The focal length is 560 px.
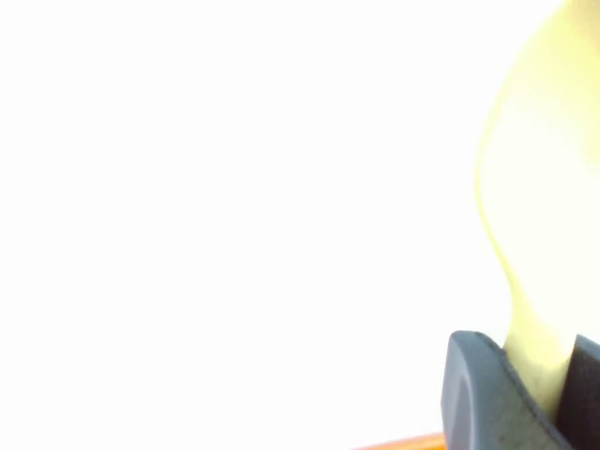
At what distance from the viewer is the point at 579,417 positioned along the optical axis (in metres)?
0.099

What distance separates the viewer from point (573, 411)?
3.98 inches

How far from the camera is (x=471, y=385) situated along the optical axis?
0.089 metres

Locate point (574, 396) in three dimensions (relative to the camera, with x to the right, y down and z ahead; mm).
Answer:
(49, 29, 101)

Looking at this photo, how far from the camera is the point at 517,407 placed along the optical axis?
0.271 ft

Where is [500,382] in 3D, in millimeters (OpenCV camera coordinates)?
(32, 23, 89)

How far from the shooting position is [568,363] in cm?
10.2

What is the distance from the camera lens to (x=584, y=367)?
0.097m

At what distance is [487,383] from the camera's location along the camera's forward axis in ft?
0.292

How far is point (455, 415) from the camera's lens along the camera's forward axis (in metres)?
0.103

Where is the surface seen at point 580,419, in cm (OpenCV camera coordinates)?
(4.9, 3.2, 9.8)

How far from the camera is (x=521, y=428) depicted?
7.7cm
